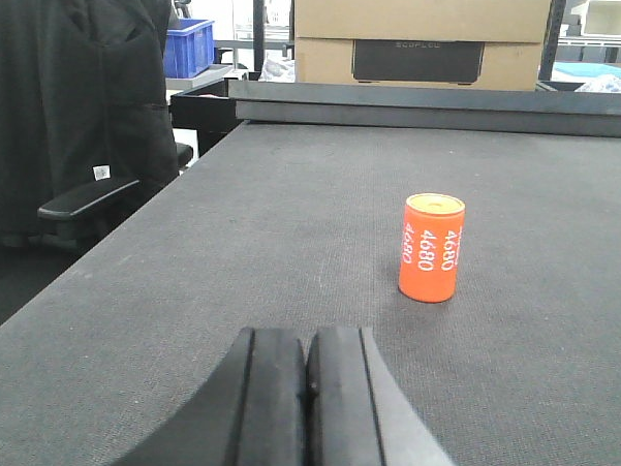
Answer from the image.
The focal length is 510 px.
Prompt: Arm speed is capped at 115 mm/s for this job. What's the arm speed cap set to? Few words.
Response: 115 mm/s

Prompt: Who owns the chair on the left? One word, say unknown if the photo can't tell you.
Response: Unknown

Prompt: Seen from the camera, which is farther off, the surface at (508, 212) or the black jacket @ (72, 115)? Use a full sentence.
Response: Comparing the black jacket @ (72, 115) and the surface at (508, 212), the more distant object is the black jacket @ (72, 115).

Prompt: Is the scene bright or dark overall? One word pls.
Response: Bright

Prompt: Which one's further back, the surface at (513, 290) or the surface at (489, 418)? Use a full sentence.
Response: Between the surface at (513, 290) and the surface at (489, 418), the more distant from the lens is the surface at (513, 290).

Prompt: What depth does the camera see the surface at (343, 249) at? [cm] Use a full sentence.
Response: Along the camera's viewing axis, the surface at (343, 249) is 50.2 cm out.

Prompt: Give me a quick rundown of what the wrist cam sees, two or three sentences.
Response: A small orange cylinder with digits printed on its side stands on a dark grey tabletop, right of center. The dark gripper tips come in from the bottom edge. Behind the table there's a chair with something black draped over it, a blue bin and a cardboard box.

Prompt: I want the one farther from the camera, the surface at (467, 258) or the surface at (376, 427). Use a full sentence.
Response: Between the surface at (467, 258) and the surface at (376, 427), the greater distance from the camera belongs to the surface at (467, 258).

